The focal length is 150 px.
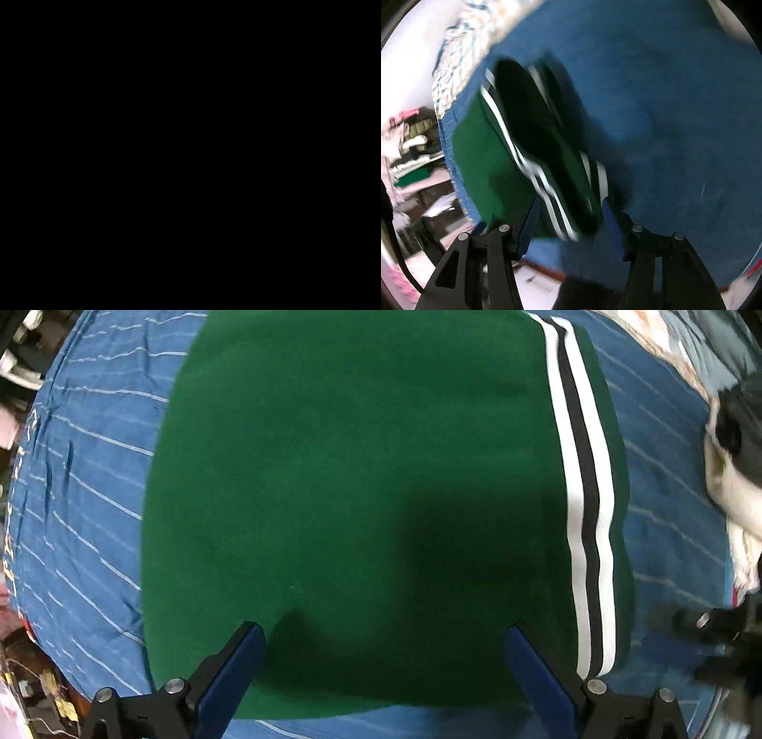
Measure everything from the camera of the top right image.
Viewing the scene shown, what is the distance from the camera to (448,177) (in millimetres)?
1602

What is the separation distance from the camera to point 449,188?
1.750 metres
